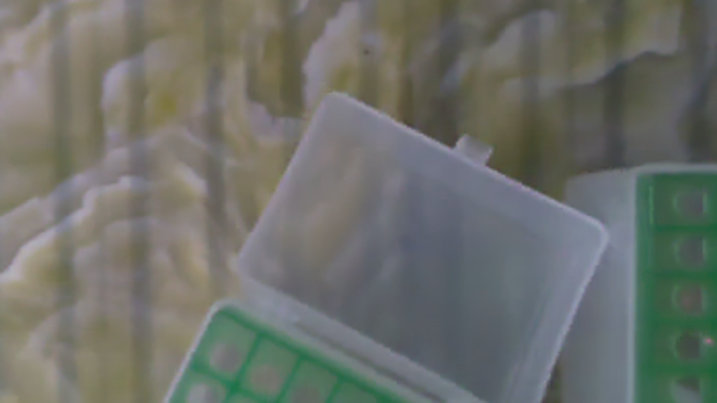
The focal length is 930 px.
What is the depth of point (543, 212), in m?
0.457
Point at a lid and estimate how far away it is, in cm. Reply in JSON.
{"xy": [424, 262], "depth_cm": 46.8}
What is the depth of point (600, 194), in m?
0.387
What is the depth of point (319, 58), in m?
0.469
